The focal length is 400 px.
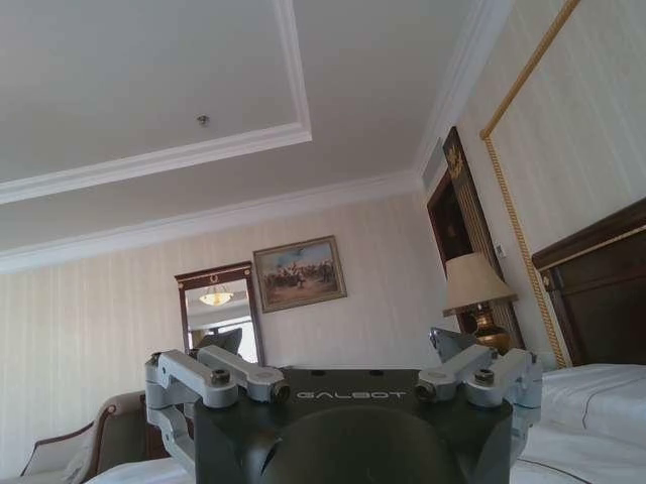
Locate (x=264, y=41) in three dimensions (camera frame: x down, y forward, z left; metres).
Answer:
(-1.122, 2.174, 0.296)

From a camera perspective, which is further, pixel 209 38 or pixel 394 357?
pixel 394 357

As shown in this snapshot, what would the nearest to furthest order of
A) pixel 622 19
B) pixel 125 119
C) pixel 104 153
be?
1. pixel 622 19
2. pixel 125 119
3. pixel 104 153

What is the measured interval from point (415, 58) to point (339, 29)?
57.8 centimetres

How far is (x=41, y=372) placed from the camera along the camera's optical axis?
368.2 cm

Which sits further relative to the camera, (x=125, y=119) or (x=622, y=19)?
(x=125, y=119)

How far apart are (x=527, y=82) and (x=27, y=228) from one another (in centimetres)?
404.7

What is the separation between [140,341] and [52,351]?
0.863m

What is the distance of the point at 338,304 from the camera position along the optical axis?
12.056 feet

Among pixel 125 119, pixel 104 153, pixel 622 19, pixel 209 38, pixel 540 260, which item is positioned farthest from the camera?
pixel 104 153

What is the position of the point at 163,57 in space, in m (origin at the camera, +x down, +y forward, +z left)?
(-1.017, 2.137, 0.847)

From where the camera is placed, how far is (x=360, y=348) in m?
3.557

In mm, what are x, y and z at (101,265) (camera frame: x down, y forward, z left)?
(214, 3920, 2166)

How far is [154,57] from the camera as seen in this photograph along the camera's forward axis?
2.126m

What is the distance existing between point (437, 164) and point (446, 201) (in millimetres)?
345

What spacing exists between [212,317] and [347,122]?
6.968ft

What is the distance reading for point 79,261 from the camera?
3948 millimetres

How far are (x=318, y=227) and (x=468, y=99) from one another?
6.087 ft

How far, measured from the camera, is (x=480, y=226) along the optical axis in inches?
102.88

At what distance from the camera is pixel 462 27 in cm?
219.3

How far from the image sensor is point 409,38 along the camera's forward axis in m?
2.210

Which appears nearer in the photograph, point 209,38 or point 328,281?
point 209,38

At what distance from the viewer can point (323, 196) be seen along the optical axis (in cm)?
395.4
